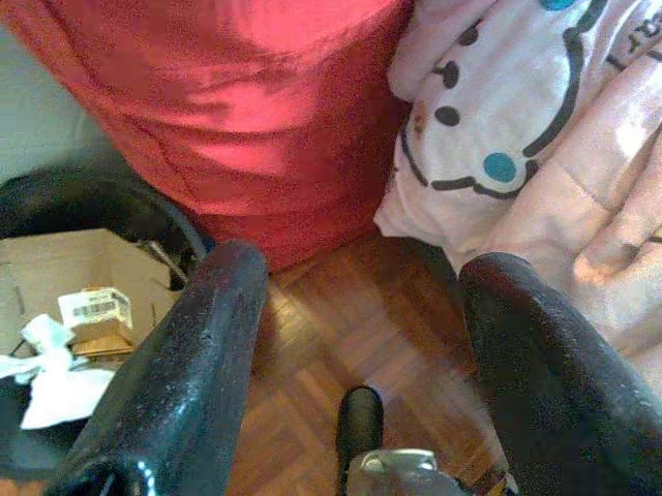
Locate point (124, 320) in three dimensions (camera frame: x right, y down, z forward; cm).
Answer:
(-27.9, 10.0, 55.7)

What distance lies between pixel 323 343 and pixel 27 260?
1.358 feet

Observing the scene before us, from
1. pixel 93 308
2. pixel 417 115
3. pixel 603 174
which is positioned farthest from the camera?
pixel 93 308

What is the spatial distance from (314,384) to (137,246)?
343 millimetres

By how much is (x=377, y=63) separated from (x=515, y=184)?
167 millimetres

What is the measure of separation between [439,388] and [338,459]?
19.0cm

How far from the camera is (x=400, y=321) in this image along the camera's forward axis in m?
0.686

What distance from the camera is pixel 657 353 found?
0.308 m

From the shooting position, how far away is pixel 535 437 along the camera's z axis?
6.9 cm

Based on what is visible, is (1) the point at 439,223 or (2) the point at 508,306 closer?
(2) the point at 508,306

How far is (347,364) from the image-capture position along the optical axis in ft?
2.189

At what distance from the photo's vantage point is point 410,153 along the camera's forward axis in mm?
410

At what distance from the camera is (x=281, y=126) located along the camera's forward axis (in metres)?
0.349

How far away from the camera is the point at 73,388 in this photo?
0.470 metres

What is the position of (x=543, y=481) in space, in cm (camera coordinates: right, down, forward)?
(3.4, 3.8, 6.7)

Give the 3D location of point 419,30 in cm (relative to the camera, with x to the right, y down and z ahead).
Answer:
(7.3, -18.3, 35.2)

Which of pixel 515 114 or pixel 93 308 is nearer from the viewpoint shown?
pixel 515 114

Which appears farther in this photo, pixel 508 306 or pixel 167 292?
pixel 167 292

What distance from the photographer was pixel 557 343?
0.217 ft

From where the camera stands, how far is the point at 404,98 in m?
0.427

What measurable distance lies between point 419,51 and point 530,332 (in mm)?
345

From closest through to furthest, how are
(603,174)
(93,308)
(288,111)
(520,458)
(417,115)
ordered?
(520,458) < (603,174) < (288,111) < (417,115) < (93,308)

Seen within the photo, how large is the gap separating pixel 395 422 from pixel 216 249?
628mm
